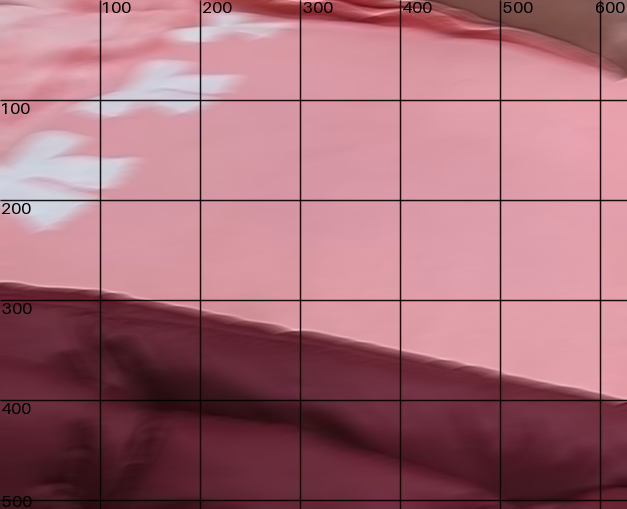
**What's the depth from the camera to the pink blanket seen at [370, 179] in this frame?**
29.0 centimetres

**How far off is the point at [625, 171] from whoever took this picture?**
32.6 centimetres

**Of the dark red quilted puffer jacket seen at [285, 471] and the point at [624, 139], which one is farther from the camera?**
the point at [624, 139]

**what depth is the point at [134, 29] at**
46.8 centimetres

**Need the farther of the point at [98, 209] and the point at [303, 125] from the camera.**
the point at [303, 125]

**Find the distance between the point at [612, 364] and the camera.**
18.8 centimetres

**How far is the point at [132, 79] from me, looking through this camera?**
41.4 centimetres

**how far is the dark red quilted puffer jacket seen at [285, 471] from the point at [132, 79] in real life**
39.5 centimetres

